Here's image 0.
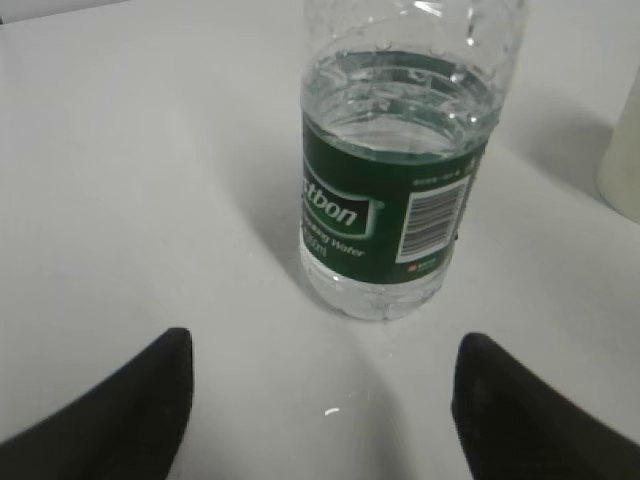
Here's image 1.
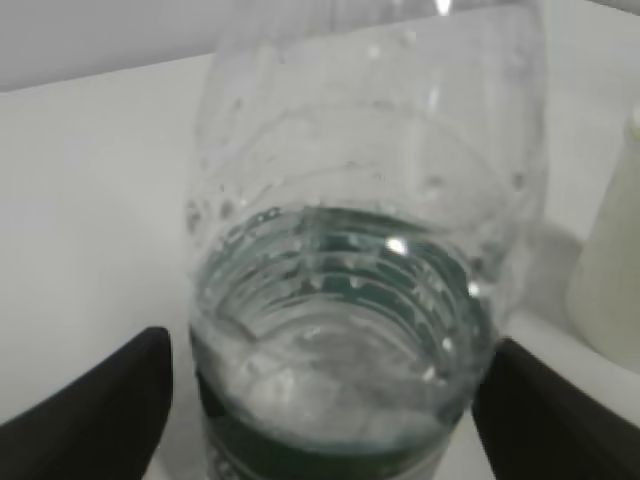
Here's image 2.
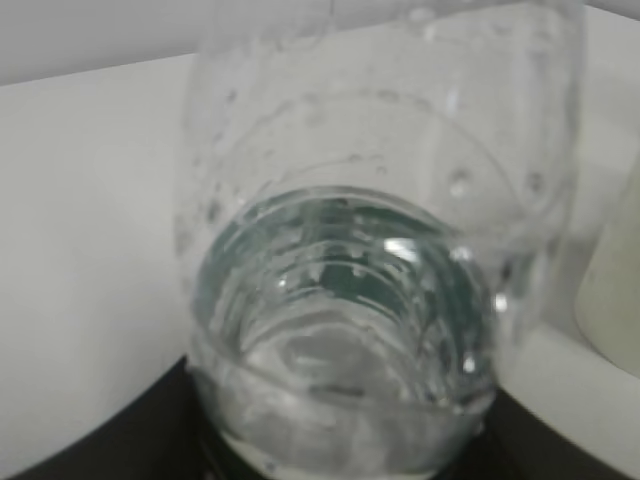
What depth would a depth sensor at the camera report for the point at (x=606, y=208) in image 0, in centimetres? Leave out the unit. 26.7
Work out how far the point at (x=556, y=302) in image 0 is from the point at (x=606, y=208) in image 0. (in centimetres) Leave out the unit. 8.1
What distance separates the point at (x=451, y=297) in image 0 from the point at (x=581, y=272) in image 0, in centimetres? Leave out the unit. 7.0
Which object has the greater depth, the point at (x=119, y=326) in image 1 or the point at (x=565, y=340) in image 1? point at (x=565, y=340) in image 1
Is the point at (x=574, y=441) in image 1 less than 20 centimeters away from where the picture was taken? Yep
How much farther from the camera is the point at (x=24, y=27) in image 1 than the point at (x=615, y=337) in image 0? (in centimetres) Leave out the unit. 15.1
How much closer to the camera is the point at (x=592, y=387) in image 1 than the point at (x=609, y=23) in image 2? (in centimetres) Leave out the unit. 33.0
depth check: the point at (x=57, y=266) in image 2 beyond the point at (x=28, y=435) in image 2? Yep
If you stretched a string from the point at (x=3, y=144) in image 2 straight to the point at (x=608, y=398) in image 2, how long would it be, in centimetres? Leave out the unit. 30.0
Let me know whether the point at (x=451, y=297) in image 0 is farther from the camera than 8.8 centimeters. Yep
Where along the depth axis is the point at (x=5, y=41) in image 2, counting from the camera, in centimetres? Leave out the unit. 35.0
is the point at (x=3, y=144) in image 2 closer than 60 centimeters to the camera Yep
